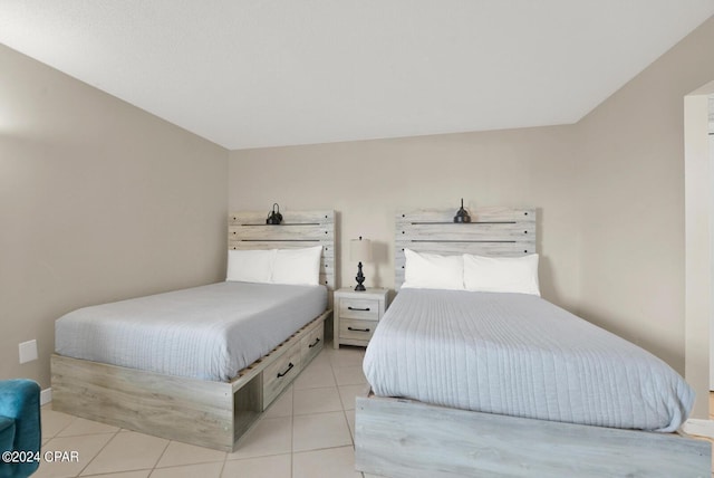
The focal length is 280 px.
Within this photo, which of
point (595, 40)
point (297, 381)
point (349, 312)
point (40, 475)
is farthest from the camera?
point (349, 312)

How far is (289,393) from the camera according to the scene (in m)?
2.05

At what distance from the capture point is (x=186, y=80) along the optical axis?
206 cm

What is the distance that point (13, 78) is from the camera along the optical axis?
1756mm

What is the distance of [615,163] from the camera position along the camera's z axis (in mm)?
2246

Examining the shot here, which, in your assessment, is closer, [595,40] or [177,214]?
[595,40]

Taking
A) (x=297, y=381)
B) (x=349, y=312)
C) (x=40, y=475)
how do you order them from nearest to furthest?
(x=40, y=475)
(x=297, y=381)
(x=349, y=312)

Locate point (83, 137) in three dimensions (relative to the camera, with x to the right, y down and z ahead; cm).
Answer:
(-205, -76, 211)

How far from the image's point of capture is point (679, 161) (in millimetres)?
1672

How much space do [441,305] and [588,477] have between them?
1.07 meters

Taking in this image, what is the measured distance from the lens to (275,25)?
59.7 inches

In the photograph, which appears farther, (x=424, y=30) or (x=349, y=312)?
(x=349, y=312)

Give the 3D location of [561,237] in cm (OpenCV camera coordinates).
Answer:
(206, -2, 283)

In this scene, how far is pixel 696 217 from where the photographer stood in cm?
161

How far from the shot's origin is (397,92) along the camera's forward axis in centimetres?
222

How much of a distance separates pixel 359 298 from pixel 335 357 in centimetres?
60

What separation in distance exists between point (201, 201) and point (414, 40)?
2772 mm

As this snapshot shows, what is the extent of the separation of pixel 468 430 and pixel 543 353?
462 millimetres

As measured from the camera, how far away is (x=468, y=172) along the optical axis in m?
3.02

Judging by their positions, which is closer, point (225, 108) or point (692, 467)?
point (692, 467)

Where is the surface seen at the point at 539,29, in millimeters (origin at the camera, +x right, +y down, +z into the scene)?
(1003, -1150, 1547)

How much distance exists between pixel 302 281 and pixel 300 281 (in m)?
0.02

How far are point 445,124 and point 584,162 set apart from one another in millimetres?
1346
